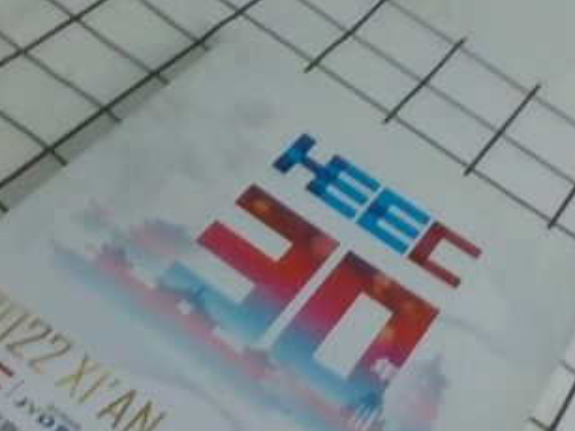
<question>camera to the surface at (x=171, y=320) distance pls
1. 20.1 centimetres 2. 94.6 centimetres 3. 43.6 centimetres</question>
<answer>3</answer>
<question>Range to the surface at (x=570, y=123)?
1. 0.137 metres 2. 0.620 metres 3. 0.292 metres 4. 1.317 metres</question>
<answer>2</answer>
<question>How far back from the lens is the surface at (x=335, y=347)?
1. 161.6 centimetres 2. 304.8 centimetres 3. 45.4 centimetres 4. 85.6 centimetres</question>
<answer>3</answer>
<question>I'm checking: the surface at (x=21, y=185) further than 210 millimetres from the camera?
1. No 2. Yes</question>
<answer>2</answer>
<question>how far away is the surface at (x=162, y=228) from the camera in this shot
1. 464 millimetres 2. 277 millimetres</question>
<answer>1</answer>
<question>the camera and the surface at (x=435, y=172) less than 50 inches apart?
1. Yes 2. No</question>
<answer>1</answer>
